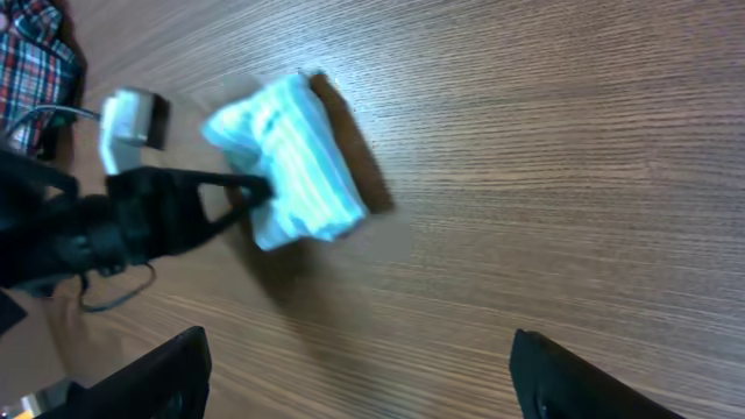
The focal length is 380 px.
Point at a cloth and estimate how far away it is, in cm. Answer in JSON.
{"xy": [270, 129], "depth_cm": 28.6}
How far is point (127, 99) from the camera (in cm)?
27.6
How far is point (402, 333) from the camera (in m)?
0.30
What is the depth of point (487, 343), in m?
0.27
